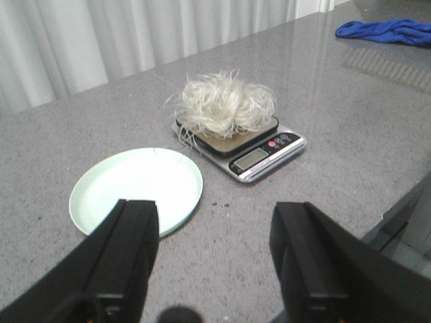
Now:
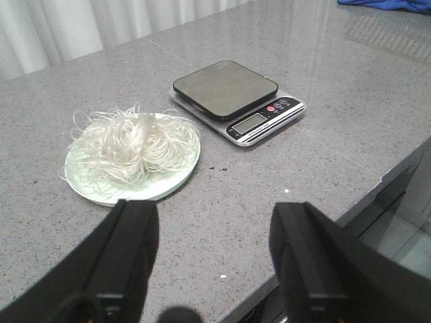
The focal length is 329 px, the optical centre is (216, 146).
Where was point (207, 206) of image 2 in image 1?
[209, 244]
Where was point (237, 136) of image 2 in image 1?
[239, 171]
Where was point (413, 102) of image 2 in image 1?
[412, 136]
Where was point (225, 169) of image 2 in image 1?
[227, 205]
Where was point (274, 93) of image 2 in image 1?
[275, 128]
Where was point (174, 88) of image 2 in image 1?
[177, 122]
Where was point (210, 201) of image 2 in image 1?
[212, 239]
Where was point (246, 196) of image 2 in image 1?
[249, 233]
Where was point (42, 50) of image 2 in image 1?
[49, 84]
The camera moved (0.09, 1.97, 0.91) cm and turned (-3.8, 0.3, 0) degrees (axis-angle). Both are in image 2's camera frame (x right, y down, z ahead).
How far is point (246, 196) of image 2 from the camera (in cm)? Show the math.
Same point in image 1: (249, 233)
Lens distortion: small
Corrected for the turn = (249, 233) rotated by (3.8, -0.3, 0) degrees = (247, 210)
Disparity in y = 210 − 196 = 14 px
Pixels from centre = 210 − 146 = 64 px
Depth = (focal length × move down − pixels from centre × move ahead) / disparity = (329 × 1.97 − 64 × 0.91) / 14 = (648.13 − 58.24) / 14 = 589.89 / 14 = 42.1 cm
